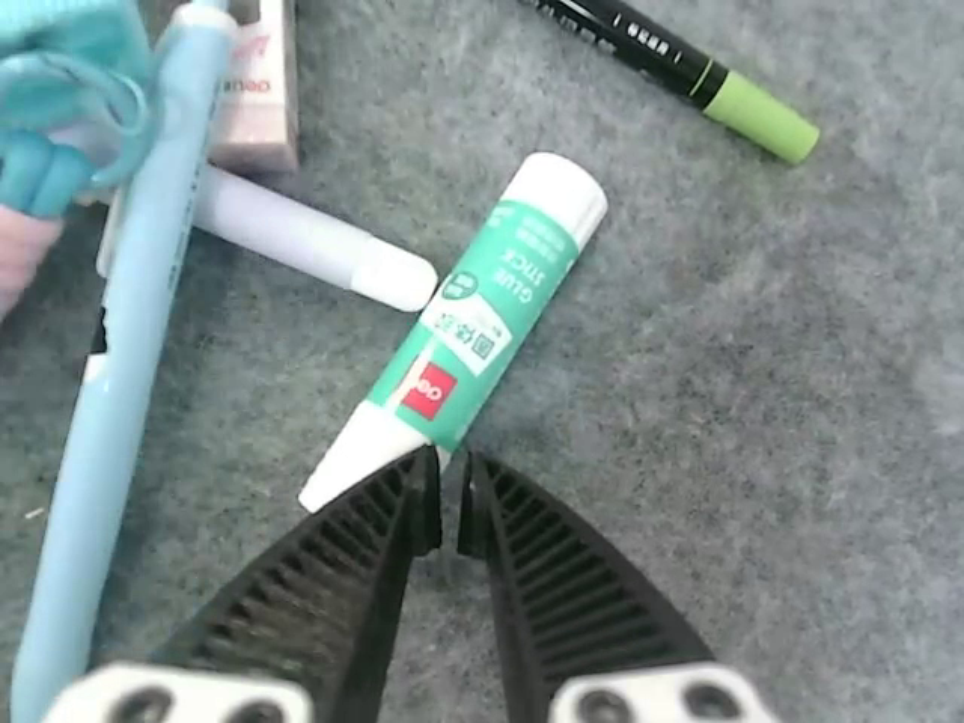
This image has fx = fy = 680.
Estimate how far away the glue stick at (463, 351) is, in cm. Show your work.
Physical span ≈ 1.9 cm
Edge pixels: (419, 321), (499, 376)
Apparent span = √((499 - 419)² + (376 - 321)²) = 97 px
Distance = focal length × physical span / apparent span = 680 × 1.9 / 97 = 13.3 cm
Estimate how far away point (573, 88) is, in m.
0.153
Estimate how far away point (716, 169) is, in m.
0.156
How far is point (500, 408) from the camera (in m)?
0.142
